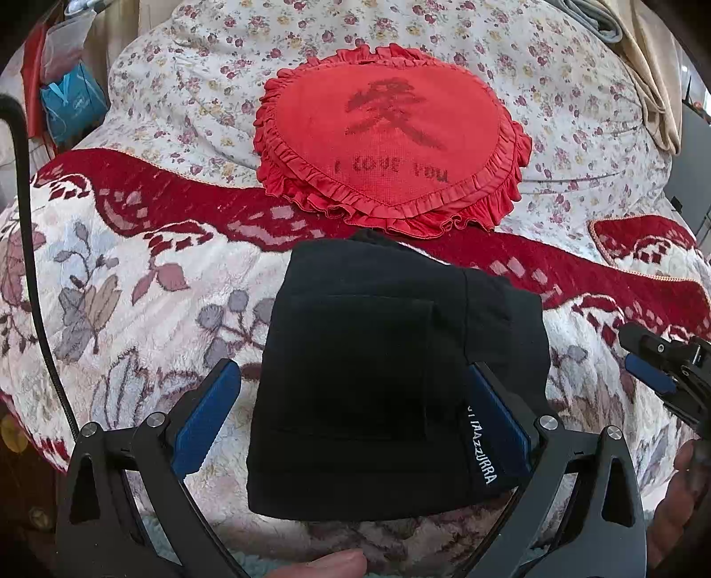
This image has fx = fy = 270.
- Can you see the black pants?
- yes
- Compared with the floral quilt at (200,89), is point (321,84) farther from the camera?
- no
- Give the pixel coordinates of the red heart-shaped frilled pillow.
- (391,142)
